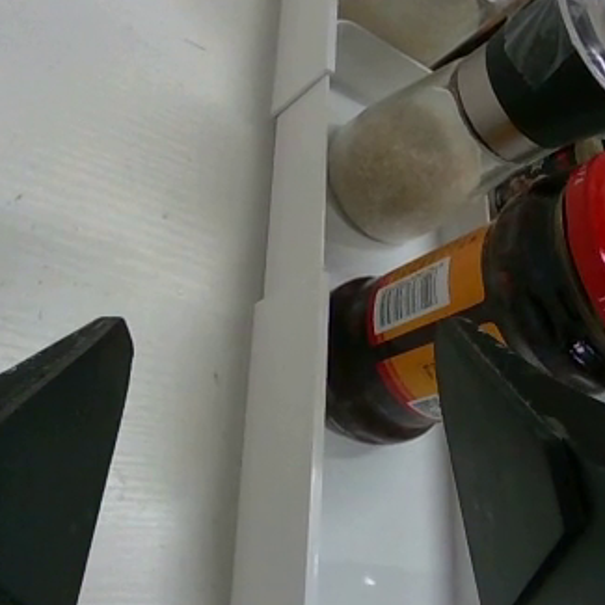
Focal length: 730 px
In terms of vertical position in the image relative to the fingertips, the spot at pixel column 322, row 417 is further down.
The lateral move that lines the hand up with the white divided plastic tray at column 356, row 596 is 0.024 meters to the right.
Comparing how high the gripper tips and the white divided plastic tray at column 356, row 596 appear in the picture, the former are higher.
